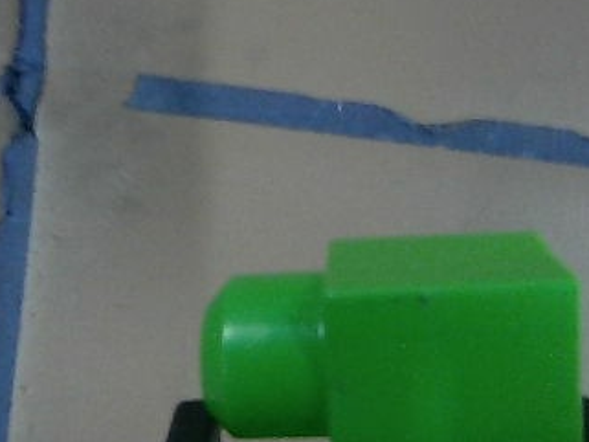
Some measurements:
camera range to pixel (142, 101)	23 cm
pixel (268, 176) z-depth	24 cm
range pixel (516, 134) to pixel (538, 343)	12 cm
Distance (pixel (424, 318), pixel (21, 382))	16 cm
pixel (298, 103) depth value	24 cm
